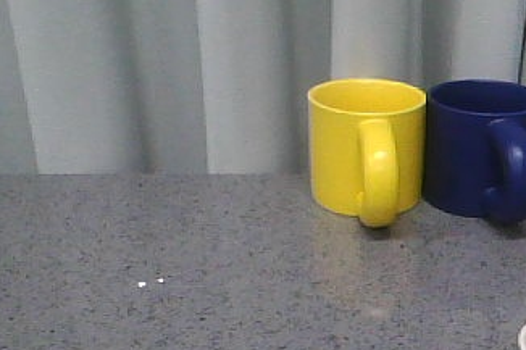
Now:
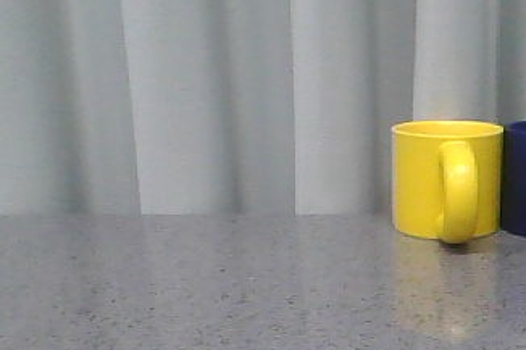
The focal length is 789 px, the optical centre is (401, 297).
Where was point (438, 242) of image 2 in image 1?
[357, 221]
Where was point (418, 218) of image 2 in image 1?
[337, 193]
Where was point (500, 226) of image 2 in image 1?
[422, 197]
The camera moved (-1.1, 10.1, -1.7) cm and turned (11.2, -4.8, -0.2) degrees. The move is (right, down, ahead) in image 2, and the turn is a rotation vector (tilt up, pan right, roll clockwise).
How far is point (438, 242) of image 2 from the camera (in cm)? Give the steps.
Same point in image 1: (357, 221)
Lens distortion: small
Without the rotation = (357, 221) rotated by (-11.2, 4.8, 0.2) degrees = (423, 376)
Disparity in y = 376 - 242 = 134 px
Pixels from centre = 376 - 297 = 79 px
Depth = (focal length × move down - pixels from centre × move ahead) / disparity = (789 × 10.1 - 79 × (-1.7)) / 134 = (7968.9 - (-134.3)) / 134 = 8103.2 / 134 = 60.5 cm
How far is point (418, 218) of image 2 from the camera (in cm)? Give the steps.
Same point in image 1: (337, 193)
Lens distortion: small
Without the rotation = (337, 193) rotated by (-11.2, 4.8, 0.2) degrees = (404, 348)
Disparity in y = 348 - 218 = 130 px
Pixels from centre = 348 - 297 = 51 px
Depth = (focal length × move down - pixels from centre × move ahead) / disparity = (789 × 10.1 - 51 × (-1.7)) / 130 = (7968.9 - (-86.7)) / 130 = 8055.6 / 130 = 62.0 cm
